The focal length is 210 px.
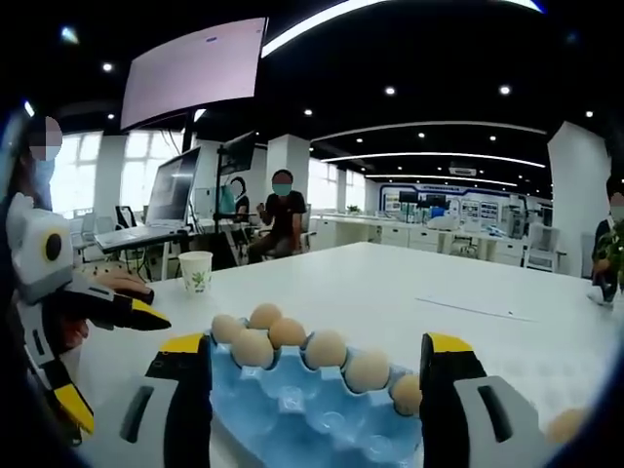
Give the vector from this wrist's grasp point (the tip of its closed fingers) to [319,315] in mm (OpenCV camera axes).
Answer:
(-4, 69, 205)

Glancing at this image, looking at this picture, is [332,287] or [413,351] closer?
[413,351]

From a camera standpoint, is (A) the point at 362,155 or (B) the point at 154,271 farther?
(A) the point at 362,155

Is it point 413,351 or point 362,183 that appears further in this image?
point 362,183

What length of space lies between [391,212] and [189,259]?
235.82 inches

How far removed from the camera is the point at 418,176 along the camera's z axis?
549.0 centimetres

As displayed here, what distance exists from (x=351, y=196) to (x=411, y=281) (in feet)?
18.25

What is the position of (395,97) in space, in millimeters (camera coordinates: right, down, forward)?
(1311, -2371, 2567)

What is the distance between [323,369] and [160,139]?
192.81 inches

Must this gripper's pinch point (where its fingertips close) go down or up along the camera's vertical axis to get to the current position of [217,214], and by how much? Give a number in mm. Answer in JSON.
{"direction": "up", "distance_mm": 287}

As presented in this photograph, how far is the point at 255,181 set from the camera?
4970 millimetres

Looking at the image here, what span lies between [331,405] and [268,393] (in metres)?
0.05

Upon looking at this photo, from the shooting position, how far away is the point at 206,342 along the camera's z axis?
0.286ft

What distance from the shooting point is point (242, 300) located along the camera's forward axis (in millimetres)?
366

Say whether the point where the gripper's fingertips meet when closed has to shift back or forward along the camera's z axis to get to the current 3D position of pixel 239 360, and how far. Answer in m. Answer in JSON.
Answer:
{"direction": "forward", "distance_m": 0.028}

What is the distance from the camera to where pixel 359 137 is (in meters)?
4.51

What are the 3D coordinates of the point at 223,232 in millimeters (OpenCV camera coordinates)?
(-941, -97, 1979)

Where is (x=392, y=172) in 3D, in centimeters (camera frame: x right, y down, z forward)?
(235.5, -212.9, 571.9)

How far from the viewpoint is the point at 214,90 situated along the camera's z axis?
1.484 feet

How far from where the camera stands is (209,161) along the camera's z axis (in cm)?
404.1

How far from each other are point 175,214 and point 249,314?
39.3cm

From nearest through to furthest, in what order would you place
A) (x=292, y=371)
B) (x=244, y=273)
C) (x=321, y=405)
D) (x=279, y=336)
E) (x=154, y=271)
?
(x=321, y=405) < (x=292, y=371) < (x=279, y=336) < (x=244, y=273) < (x=154, y=271)

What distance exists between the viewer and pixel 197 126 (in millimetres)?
3435

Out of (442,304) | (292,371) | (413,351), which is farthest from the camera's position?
(442,304)

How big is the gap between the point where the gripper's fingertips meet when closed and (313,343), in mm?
69

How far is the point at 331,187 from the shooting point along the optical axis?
5706 mm

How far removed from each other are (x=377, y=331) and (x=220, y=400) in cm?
23.5
